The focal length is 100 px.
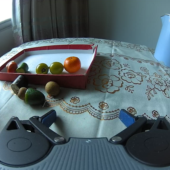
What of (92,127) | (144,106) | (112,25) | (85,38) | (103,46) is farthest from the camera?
(112,25)

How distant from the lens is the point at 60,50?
1.128 feet

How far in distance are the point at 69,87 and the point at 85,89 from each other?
0.104 ft

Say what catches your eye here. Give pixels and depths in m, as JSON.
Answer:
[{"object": "red-rimmed tray", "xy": [57, 46], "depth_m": 0.340}]

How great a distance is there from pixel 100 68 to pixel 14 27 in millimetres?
901

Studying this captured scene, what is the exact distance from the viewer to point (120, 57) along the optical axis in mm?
323

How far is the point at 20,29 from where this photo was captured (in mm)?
589

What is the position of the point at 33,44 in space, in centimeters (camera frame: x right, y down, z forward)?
(-31.9, -25.0, 51.3)

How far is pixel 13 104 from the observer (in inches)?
6.57

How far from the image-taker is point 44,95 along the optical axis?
0.172m

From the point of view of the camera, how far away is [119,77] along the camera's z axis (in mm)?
229

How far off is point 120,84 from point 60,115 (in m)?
0.141

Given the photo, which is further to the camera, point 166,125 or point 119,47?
point 119,47

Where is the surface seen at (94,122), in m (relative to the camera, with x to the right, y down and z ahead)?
(0.015, 0.057, 0.142)

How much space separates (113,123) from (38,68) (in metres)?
0.205

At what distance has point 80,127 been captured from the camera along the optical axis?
135 mm

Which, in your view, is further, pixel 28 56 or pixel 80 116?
pixel 28 56

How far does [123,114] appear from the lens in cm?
11.9
